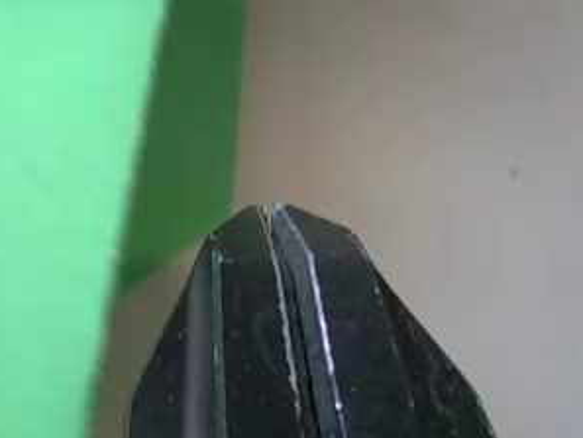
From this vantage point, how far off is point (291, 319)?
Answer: ~6.9 centimeters
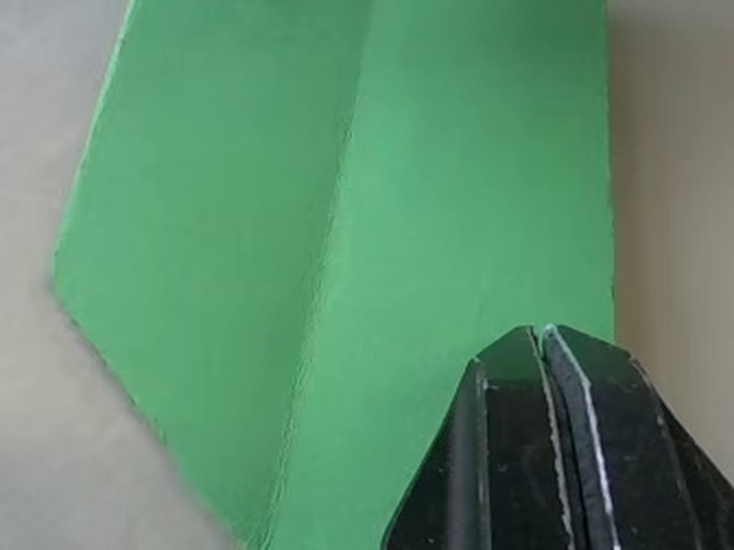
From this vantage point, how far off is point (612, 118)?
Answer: ~13.2 centimeters
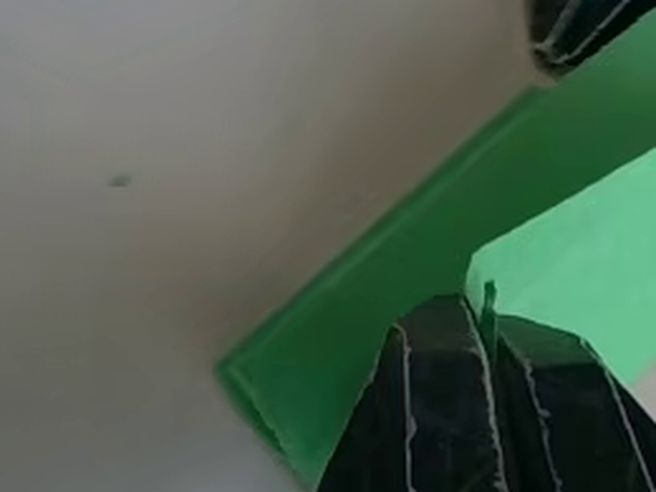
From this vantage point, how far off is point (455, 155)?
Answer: ~13.8 centimeters
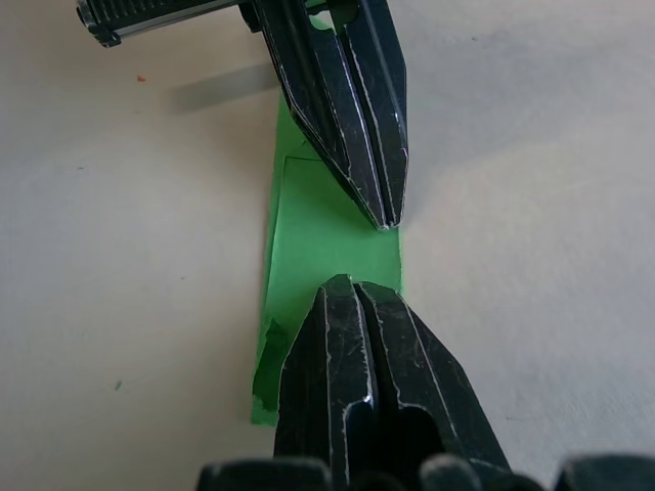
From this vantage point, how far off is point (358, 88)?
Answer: ~10.7 centimeters
